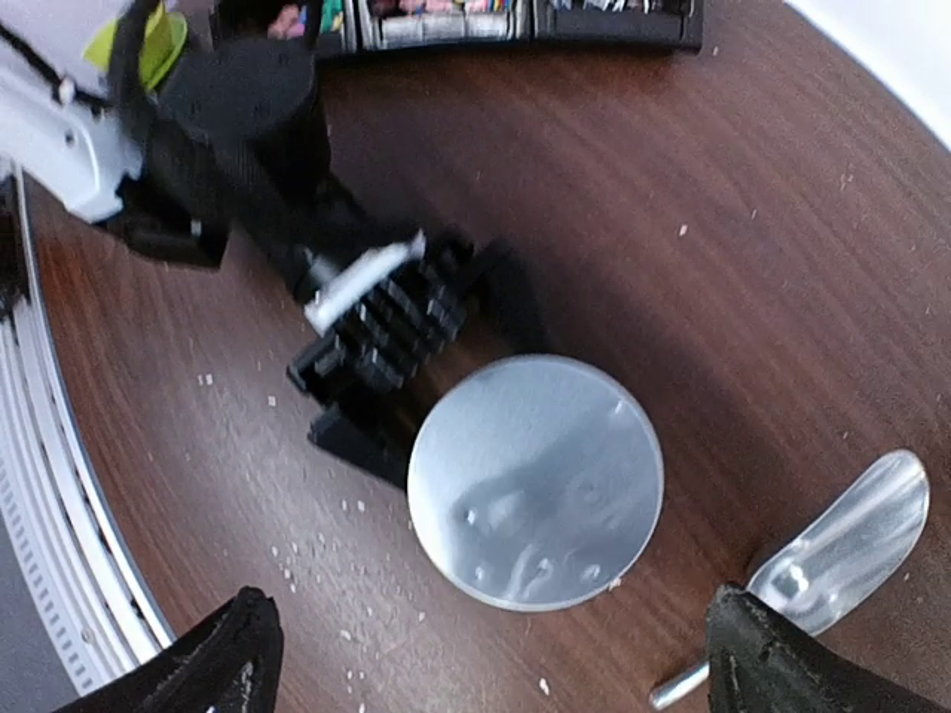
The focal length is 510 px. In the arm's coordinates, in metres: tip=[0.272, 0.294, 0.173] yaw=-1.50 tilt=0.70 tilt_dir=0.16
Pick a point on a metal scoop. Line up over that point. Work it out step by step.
Metal scoop: pixel (859, 541)
Going straight down, the gripper lands at: (505, 577)
Gap right in the image: about 0.168 m
Gap up in the image: about -0.010 m (as if seen from straight overhead; perspective puts the point's pixel above the landing spot)
Image right, in the arm's axes = (cos(yaw), sin(yaw)) = (cos(-1.50), sin(-1.50)) = (0.071, -0.997)
Image up, in the arm's axes = (-sin(yaw), cos(yaw)) = (0.997, 0.071)
Move = gap right * image right + gap up * image up = 0.168 * (0.071, -0.997) + (-0.010) * (0.997, 0.071) = (0.002, -0.168) m
New position = tip + move = (0.272, 0.294) + (0.002, -0.168) = (0.274, 0.126) m
Distance to move = sqrt(0.002^2 + (-0.168)^2) = 0.168 m
Lined up already (within 0.02 m)? 0.168 >= 0.02, so no
